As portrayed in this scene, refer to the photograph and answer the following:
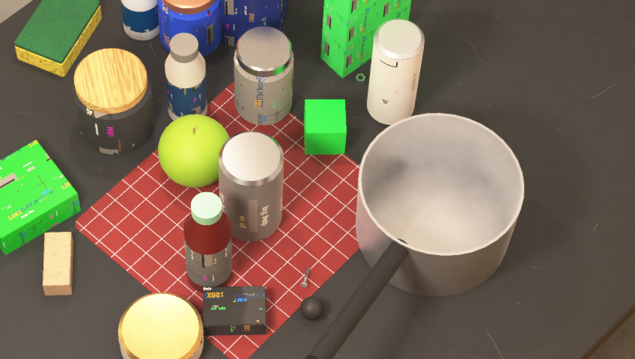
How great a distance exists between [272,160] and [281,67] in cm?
12.8

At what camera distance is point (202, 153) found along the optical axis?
1.697m

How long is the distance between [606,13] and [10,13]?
118.1 cm

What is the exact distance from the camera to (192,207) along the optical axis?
1575 millimetres

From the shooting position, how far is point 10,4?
107.02 inches

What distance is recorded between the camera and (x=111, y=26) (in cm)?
186.1

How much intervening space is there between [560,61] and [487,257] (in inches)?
12.52

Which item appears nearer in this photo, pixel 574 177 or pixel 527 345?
pixel 527 345

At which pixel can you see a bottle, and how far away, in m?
(207,243), 1.599 m

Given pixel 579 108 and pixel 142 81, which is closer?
pixel 142 81

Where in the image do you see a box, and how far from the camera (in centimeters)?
(32, 197), 169.6 centimeters

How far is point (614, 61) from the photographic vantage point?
6.107ft

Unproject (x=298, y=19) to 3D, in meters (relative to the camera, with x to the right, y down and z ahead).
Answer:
(-0.022, -0.186, 1.876)

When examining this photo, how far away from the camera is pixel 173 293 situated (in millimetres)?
1686

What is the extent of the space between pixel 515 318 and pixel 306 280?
8.70 inches

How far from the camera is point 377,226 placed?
5.338ft

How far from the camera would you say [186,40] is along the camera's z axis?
1702 mm

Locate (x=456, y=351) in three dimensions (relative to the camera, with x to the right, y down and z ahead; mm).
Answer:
(143, 177, 1665)
